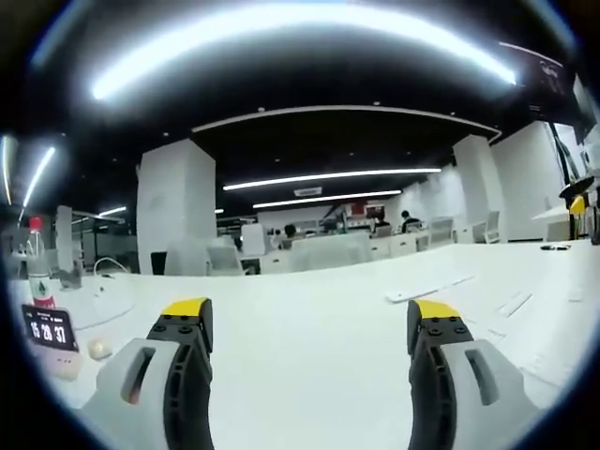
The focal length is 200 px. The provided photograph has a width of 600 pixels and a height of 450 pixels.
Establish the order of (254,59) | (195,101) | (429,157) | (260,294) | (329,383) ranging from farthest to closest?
1. (429,157)
2. (195,101)
3. (254,59)
4. (260,294)
5. (329,383)

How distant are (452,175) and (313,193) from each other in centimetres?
360.0

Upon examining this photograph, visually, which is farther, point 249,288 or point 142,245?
point 142,245

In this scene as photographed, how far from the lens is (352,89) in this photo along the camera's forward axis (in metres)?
2.310

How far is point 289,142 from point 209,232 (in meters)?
2.180

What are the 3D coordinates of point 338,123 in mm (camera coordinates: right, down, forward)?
(537, -1675, 3110)

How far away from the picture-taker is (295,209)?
478.3 centimetres

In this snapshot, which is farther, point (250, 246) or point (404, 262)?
point (250, 246)

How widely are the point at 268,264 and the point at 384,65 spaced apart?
3.016 metres

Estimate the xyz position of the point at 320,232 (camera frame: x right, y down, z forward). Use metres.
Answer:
(0.291, 0.269, 4.655)

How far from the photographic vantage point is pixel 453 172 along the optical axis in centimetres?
385.6

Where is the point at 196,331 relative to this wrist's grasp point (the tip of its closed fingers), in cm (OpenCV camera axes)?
(-4.7, -0.1, -5.7)

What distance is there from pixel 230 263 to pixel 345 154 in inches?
123.69

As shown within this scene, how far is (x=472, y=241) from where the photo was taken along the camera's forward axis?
251.0 cm

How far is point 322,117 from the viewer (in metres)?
2.952

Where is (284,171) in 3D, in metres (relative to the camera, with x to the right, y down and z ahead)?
(-0.529, -1.127, 4.424)

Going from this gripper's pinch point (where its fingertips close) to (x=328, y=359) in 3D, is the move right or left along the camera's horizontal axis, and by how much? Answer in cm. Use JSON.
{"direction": "right", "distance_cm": 3.2}

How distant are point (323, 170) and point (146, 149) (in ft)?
12.848

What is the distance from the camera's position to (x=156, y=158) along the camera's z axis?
2.631 metres

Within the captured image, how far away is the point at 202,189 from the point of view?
3139mm

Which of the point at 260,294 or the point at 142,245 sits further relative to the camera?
the point at 142,245

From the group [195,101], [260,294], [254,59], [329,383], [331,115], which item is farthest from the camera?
[331,115]

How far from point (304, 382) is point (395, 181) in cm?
545.1

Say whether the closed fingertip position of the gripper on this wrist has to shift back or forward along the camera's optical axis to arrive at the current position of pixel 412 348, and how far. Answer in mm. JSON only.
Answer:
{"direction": "back", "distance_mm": 50}

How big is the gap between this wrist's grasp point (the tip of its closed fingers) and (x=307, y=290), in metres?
0.595

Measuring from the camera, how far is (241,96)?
2259 mm

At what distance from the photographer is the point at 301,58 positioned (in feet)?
5.776
